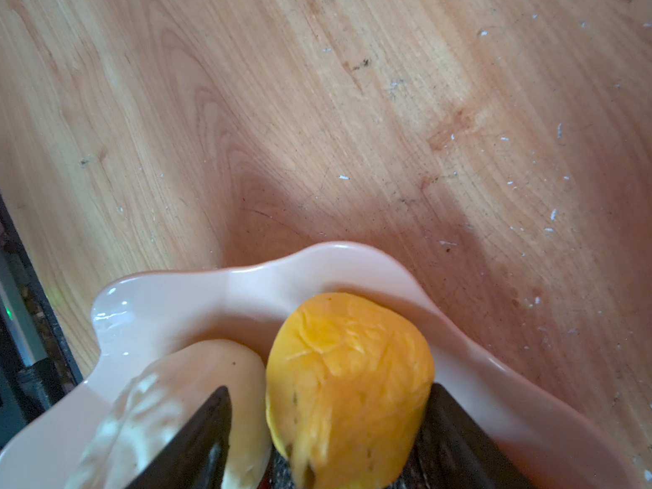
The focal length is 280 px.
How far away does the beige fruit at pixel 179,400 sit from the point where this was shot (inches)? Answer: About 4.0 inches.
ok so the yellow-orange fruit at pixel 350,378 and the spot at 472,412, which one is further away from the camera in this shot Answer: The spot at 472,412.
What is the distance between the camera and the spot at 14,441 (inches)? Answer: About 4.9 inches.
